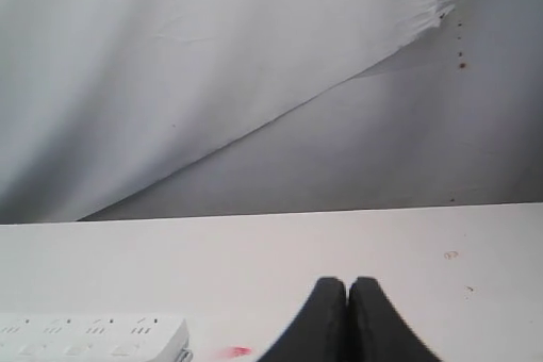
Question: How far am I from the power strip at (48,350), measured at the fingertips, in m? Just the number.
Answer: 0.405

